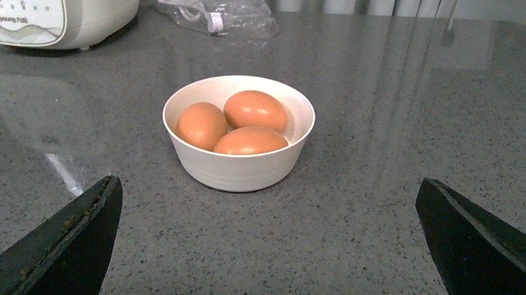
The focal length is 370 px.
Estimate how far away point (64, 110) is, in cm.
37.4
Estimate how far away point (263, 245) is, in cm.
23.5
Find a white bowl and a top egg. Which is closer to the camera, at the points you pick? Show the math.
White bowl: pixel (220, 171), depth ≈ 25.3 cm
Top egg: pixel (248, 107), depth ≈ 30.7 cm
Compare the depths: 25.3 < 30.7
Closer: white bowl
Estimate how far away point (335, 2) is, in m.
0.688
